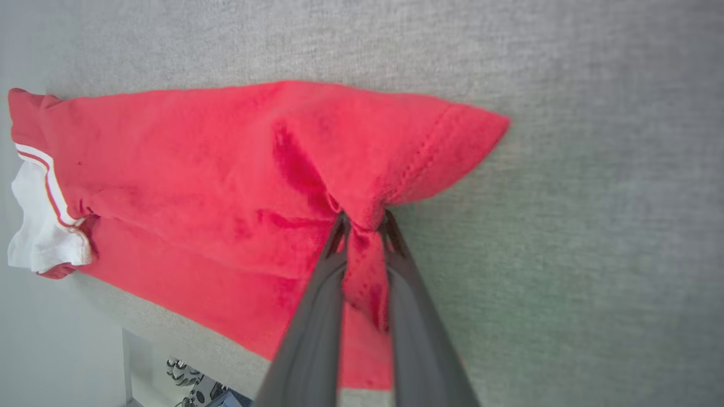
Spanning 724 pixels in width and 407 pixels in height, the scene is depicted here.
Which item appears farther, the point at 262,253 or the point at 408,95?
the point at 262,253

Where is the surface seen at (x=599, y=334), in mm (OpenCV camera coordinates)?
(86, 48, 96)

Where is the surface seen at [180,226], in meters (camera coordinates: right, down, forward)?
(-0.108, 0.016, 0.164)

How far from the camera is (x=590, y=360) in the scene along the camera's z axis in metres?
0.098

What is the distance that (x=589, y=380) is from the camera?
10.0 cm

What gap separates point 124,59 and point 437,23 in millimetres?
225

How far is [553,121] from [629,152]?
25 mm

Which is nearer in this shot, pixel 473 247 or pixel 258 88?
pixel 473 247

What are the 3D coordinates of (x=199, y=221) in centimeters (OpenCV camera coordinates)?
(-9.3, 1.2, 15.8)

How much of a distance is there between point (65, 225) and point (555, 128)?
0.336 m

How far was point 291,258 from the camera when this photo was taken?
0.137 meters

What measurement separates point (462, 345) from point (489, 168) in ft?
0.248

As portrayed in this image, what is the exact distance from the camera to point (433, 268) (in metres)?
0.117

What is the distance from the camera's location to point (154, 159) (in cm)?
17.5

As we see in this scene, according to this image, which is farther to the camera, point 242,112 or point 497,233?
point 242,112

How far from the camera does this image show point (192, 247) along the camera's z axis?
0.165 meters

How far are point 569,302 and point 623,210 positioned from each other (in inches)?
1.46

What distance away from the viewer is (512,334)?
10.8 cm

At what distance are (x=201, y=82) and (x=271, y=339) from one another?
0.153m

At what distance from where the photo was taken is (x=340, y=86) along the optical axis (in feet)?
0.388

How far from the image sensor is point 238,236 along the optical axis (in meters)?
0.148
